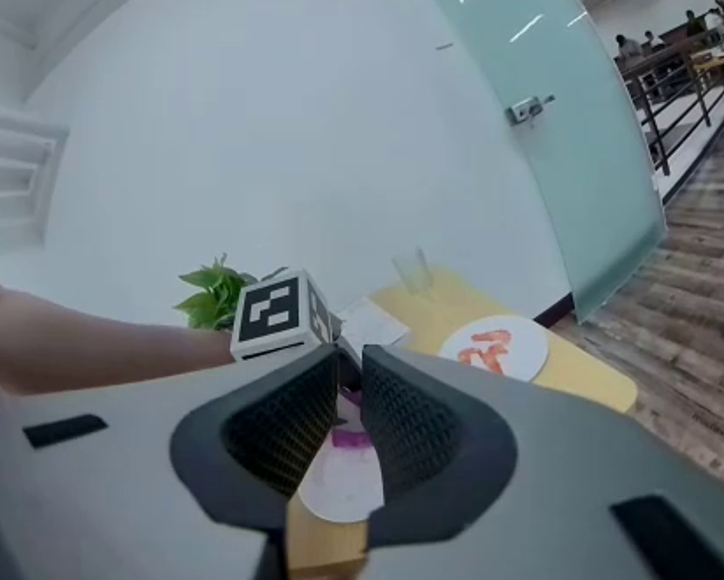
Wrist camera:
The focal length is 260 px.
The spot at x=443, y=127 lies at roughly 89.0 cm from the camera.
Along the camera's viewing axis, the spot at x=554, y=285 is 112.8 cm out.
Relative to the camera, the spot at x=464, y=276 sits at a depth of 107.7 cm.
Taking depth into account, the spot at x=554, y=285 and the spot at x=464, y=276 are 48.9 cm apart.
